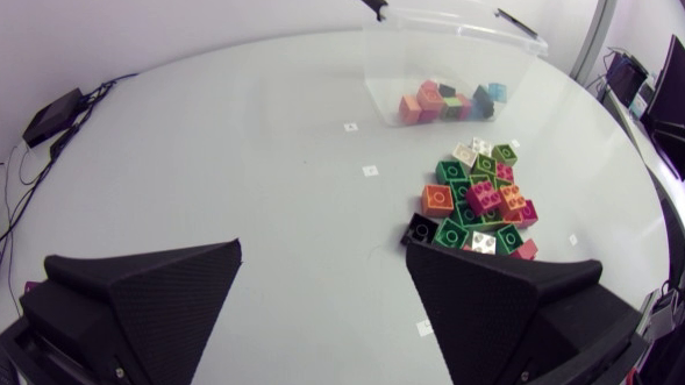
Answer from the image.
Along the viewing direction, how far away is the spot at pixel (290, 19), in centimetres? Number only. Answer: 53.9
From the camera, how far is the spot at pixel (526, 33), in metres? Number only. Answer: 0.296
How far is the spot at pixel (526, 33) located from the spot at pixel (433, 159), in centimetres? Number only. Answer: 28.4
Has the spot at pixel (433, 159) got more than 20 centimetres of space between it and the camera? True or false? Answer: True.
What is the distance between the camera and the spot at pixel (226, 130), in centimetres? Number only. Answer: 36.8
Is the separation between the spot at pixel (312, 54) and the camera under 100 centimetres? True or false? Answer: True.
